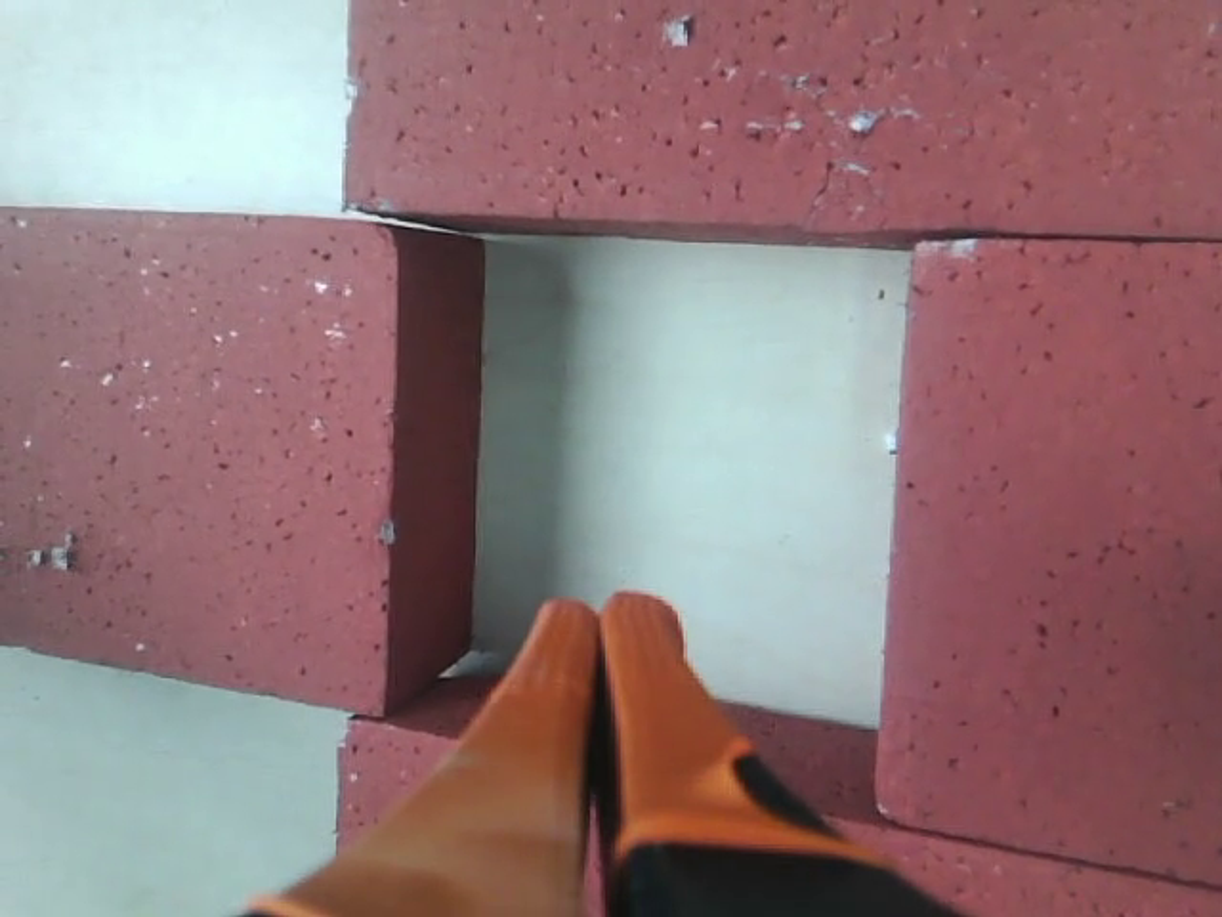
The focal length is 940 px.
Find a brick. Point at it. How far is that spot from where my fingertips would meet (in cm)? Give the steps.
Where the fingertips would meet: pixel (604, 667), depth ≈ 12.0 cm
Brick: pixel (235, 396), depth ≈ 23.3 cm
Ahead = object depth - fingertip depth = 23.3 - 12.0 = 11.3 cm
Right of the fingertips ≈ -9.1 cm
Down from the fingertips ≈ -3.7 cm
Straight-line distance = √(ahead² + right² + down²) = √(11.3² + (-9.1)² + (-3.7)²) = 15.0 cm
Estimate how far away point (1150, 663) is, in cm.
17.9
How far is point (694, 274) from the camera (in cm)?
24.5
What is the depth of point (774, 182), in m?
0.19
